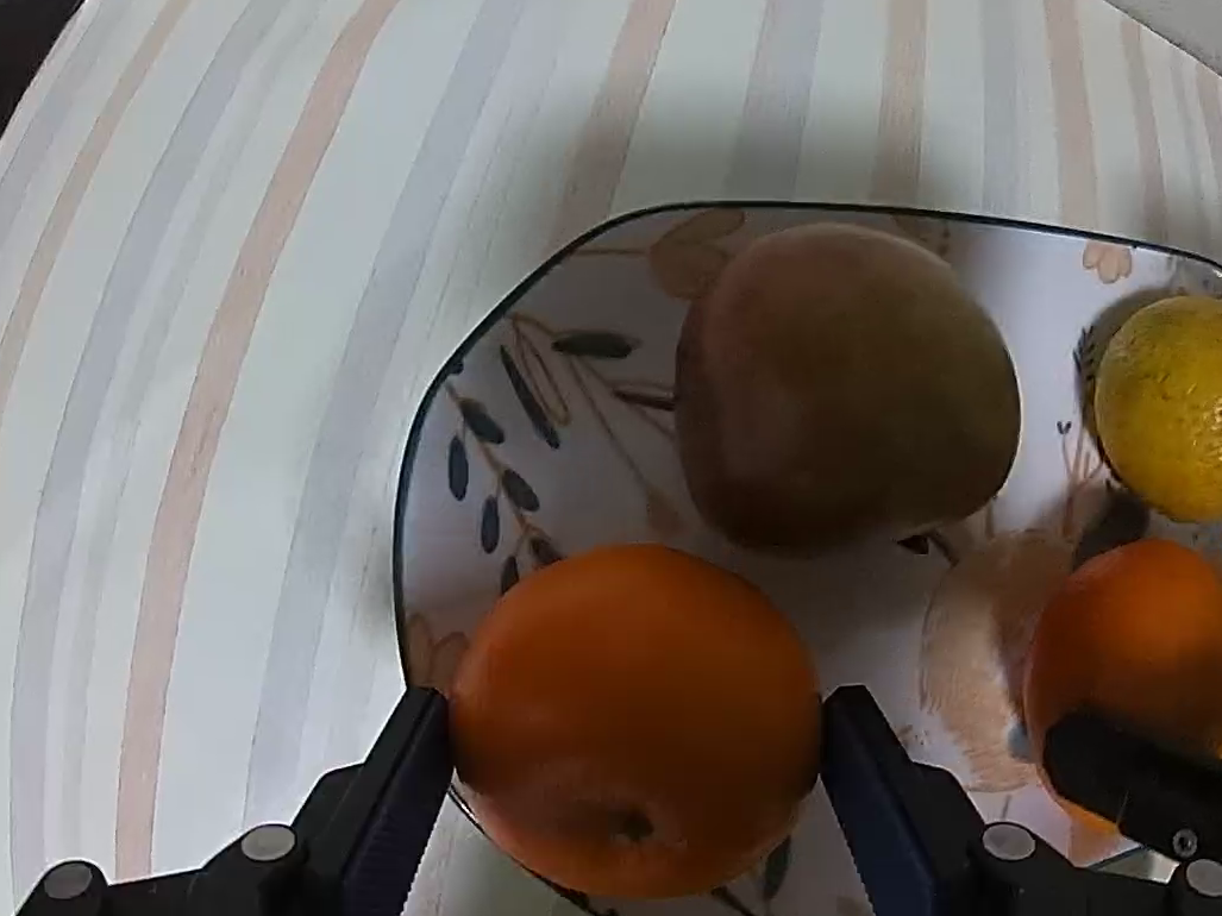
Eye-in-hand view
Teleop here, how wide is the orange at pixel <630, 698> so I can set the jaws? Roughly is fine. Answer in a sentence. My estimate is 6 cm.
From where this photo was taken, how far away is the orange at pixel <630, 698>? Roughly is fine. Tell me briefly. 10 cm from the camera.
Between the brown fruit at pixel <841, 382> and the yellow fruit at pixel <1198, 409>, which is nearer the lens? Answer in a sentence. That would be the brown fruit.
